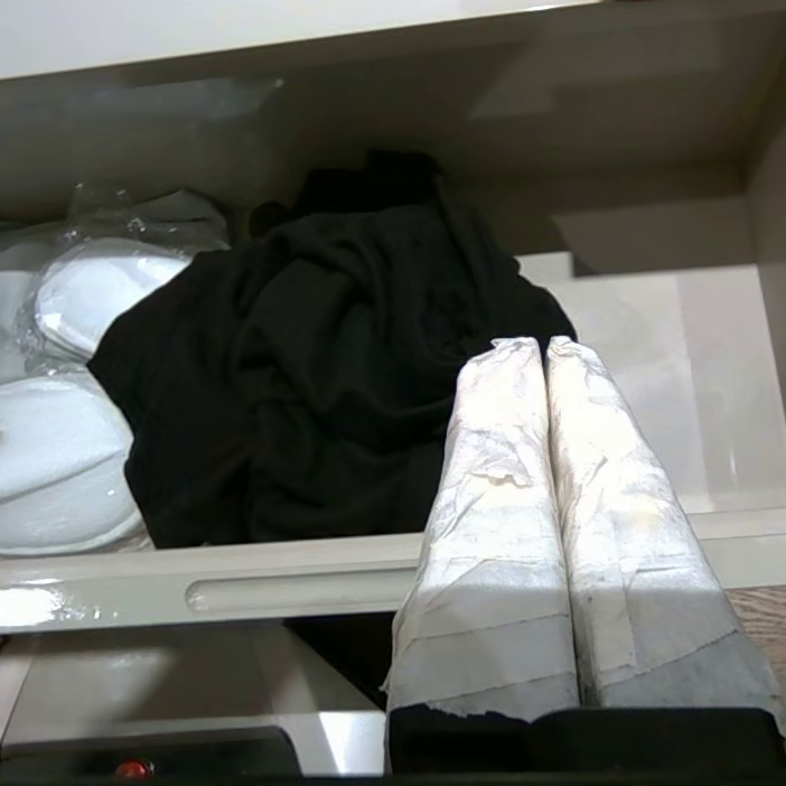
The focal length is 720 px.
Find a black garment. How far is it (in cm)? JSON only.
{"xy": [297, 382], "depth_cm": 35.1}
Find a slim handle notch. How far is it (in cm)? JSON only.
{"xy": [287, 590], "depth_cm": 26.8}
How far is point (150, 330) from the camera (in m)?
0.422
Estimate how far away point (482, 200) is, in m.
0.537
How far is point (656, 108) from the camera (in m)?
0.447
